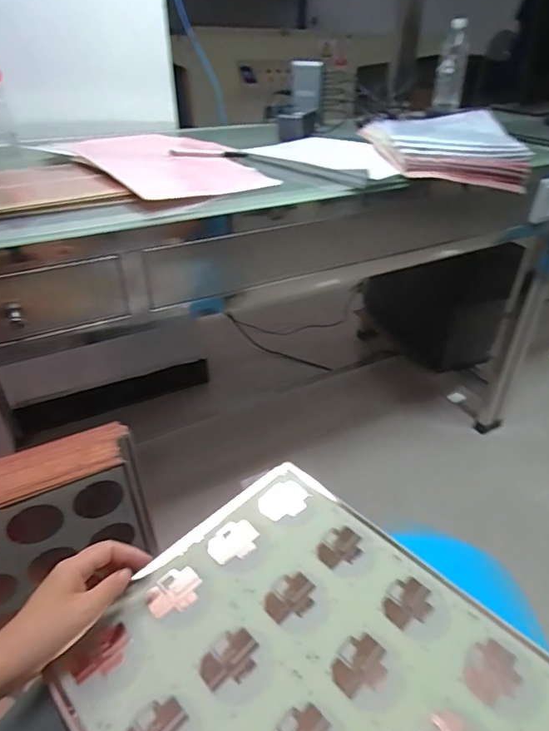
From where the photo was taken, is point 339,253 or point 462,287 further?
point 462,287

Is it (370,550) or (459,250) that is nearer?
(370,550)

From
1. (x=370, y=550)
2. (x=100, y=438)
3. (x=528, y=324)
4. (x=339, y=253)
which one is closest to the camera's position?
(x=370, y=550)

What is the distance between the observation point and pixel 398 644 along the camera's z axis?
1.447 ft

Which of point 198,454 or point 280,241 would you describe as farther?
point 198,454

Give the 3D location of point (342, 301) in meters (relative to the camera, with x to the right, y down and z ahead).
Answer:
(0.235, -0.223, 1.601)

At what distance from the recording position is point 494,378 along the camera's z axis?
123.3 cm

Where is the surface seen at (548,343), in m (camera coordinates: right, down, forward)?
(1.041, -0.087, 1.743)

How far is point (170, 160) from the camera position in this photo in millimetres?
790

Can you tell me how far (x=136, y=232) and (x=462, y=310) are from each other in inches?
37.02

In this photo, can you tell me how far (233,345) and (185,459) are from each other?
474 mm

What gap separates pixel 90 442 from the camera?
0.66 metres

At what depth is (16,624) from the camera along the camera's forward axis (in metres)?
0.39

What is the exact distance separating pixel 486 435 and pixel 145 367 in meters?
1.01

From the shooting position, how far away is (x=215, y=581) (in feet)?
1.66

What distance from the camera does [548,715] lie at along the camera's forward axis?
0.39m

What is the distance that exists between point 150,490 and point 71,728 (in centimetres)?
73.7

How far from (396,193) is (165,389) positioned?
0.91 metres

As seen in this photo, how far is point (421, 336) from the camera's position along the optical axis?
1.29 m

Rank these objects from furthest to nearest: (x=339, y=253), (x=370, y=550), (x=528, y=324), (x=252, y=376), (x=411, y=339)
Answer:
(x=252, y=376) > (x=411, y=339) > (x=528, y=324) > (x=339, y=253) > (x=370, y=550)

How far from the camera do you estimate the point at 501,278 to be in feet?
3.85

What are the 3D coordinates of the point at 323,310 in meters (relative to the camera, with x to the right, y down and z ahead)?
(0.168, -0.191, 1.600)

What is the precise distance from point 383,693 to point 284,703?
0.09 m
